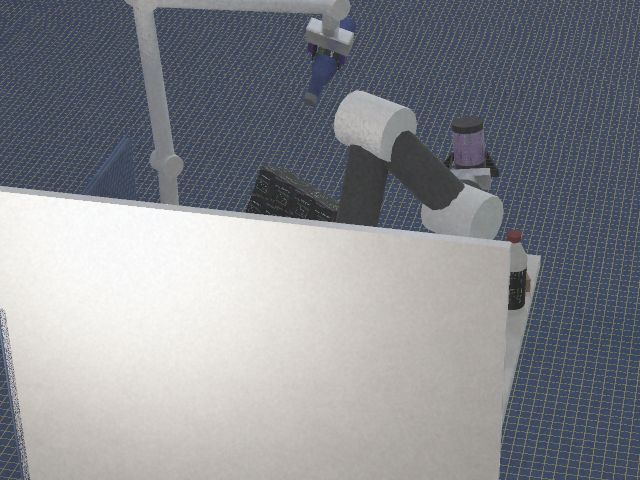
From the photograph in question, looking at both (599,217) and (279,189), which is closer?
(279,189)

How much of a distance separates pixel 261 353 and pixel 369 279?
0.28 meters

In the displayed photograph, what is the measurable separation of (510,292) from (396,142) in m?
0.47

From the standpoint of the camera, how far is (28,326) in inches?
119.18

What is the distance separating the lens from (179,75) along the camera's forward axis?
6406 millimetres

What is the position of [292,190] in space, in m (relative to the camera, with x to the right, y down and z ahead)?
(-0.058, -0.104, 3.316)

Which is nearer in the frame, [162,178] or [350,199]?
[350,199]

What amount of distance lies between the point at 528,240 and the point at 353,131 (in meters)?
2.36

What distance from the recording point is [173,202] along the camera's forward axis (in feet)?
11.69

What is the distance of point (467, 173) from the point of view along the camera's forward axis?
3166mm

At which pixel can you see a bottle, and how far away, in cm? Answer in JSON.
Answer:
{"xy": [468, 142], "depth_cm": 327.6}

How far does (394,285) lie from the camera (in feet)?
9.10

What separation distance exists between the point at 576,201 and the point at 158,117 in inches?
94.06

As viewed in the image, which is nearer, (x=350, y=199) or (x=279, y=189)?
(x=350, y=199)

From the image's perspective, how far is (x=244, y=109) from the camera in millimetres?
6133

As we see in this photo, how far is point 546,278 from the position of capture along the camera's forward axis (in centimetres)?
506.2

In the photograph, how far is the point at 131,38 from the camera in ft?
22.07

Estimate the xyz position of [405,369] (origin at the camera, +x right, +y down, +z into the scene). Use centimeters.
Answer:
(15.5, 23.5, 286.3)
